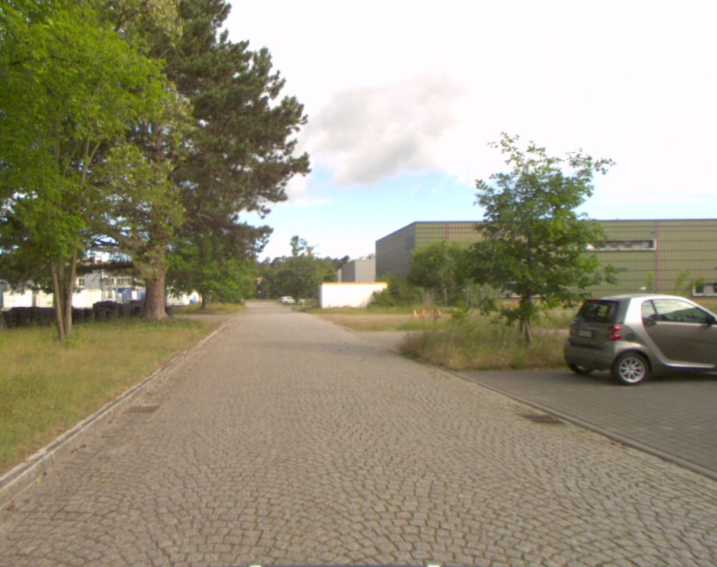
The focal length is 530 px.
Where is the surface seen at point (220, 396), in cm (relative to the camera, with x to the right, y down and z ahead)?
(-244, 194, 869)

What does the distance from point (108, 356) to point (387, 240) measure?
71.6m

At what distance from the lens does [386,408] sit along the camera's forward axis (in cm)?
809

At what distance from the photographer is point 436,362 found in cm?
1301

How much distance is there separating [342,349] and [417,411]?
8.63m

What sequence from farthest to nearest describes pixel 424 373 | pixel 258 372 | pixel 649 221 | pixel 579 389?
pixel 649 221 > pixel 424 373 > pixel 258 372 > pixel 579 389

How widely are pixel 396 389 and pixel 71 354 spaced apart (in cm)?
746

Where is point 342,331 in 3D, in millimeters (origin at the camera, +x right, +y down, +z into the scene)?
(-983, 2192, 24107)

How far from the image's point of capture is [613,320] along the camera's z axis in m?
10.2

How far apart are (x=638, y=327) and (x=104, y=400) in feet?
29.2

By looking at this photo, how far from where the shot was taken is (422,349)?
47.3 ft

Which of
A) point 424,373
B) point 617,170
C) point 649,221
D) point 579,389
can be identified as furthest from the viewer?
point 649,221

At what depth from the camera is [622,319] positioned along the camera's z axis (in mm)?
10110

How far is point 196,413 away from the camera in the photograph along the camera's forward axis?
24.4 ft

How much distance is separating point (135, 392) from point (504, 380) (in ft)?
24.2

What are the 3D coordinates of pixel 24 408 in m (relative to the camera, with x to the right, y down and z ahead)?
(-4.35, 1.62, 6.08)

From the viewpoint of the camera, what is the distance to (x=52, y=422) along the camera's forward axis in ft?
18.8

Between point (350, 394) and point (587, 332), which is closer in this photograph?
point (350, 394)

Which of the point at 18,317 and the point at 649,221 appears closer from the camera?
the point at 18,317

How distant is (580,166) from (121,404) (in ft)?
36.5

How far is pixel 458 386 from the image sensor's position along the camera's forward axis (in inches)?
426

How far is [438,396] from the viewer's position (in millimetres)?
9375

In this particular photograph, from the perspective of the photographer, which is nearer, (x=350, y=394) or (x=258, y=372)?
(x=350, y=394)
